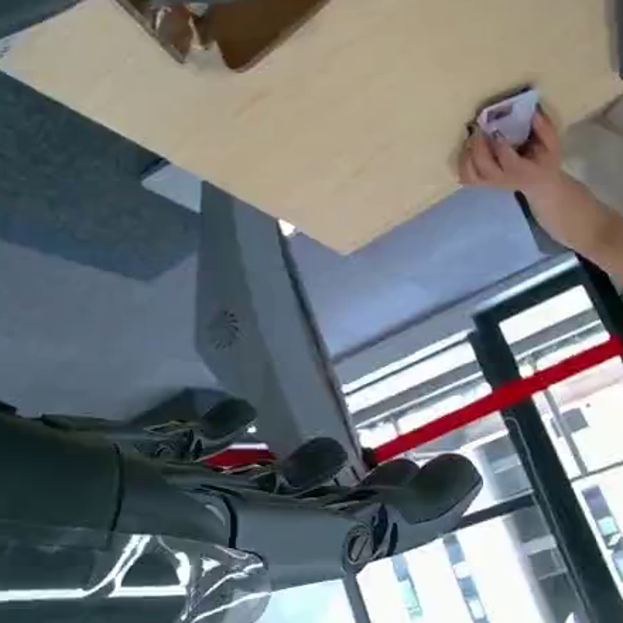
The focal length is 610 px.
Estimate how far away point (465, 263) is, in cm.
315.4
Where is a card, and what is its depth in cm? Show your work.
Location: (506, 119)
Edges: (486, 133), (535, 112)
Size in the image = √((535 - 486)² + (133 - 112)²) = 53 px
Actual size ≈ 4.8 cm
Distance = focal length × actual size / size in the image = 610 × 4.8 / 53 = 55.2 cm
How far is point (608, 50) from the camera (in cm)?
53.9
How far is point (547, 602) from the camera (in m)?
3.31
